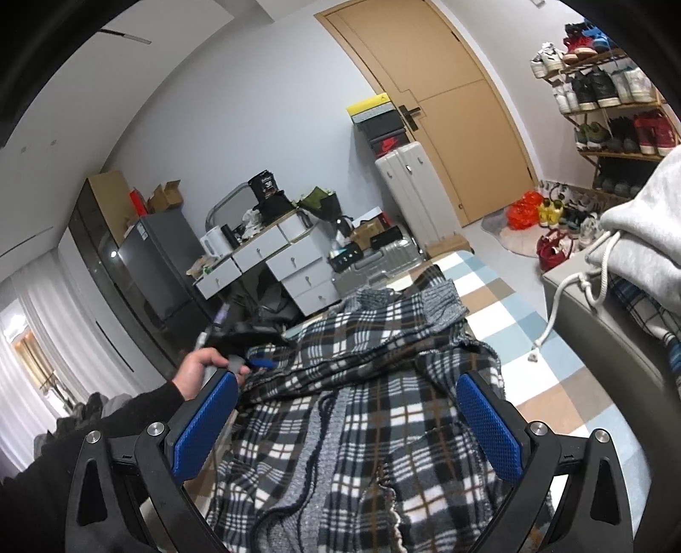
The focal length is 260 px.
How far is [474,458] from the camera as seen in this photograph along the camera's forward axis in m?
0.189

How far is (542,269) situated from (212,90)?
8.178 ft

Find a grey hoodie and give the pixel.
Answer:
(642, 221)

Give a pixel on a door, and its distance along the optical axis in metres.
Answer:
(460, 106), 1.389 metres

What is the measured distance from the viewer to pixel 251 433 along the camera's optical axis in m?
0.368

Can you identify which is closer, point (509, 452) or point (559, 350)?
point (509, 452)

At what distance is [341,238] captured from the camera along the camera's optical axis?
1445 millimetres

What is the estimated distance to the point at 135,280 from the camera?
1.621 metres

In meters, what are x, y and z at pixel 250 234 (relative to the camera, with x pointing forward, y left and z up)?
(1.594, 0.645, 0.390)

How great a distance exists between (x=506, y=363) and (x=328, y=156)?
1.758 meters

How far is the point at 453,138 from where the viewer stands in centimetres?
150.9

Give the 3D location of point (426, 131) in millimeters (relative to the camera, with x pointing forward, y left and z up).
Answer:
(1509, -524, 1115)

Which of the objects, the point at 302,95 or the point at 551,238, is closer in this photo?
the point at 551,238

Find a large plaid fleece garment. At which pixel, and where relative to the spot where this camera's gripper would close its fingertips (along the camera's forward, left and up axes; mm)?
(375, 403), offset (200, -32, -109)

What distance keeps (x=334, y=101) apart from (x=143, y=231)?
1.646 metres

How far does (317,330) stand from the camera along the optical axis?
1.577 ft

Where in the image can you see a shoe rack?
[608, 93]

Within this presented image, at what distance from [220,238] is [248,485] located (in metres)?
1.586

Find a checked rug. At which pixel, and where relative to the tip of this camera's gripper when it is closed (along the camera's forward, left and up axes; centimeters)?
[545,382], offset (8.8, -21.1, -5.9)

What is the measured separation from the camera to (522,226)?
4.189 ft

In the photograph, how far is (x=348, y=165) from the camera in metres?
1.667

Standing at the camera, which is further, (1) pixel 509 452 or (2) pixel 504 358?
(2) pixel 504 358
